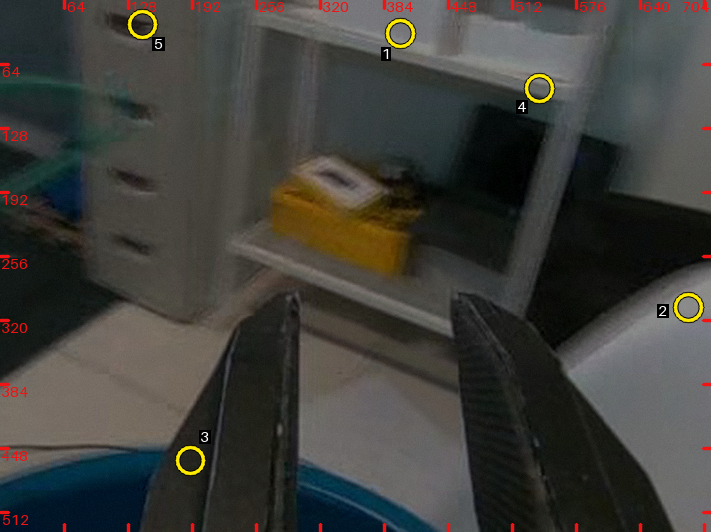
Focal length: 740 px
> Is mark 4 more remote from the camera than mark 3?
yes
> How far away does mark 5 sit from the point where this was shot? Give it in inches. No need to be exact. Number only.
45
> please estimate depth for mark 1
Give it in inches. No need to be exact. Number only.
42
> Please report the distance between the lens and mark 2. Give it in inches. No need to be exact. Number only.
14
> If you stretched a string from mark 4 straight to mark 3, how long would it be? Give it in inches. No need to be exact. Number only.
39
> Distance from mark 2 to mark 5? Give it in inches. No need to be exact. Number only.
40
